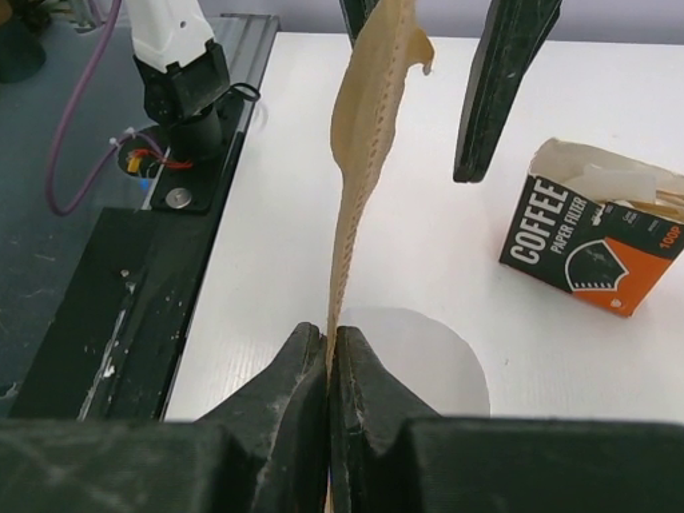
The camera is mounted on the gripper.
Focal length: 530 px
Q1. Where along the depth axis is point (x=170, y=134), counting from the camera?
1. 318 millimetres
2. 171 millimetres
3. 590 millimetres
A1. 3

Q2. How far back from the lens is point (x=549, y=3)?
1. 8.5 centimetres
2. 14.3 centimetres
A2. 2

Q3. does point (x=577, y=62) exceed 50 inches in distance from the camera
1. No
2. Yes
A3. 1

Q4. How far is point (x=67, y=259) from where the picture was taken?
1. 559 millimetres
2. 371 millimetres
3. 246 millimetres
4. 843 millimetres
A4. 1

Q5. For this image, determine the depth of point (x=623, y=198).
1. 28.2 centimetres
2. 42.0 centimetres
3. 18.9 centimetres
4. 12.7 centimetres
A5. 2

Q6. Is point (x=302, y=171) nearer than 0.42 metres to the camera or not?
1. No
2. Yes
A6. 1

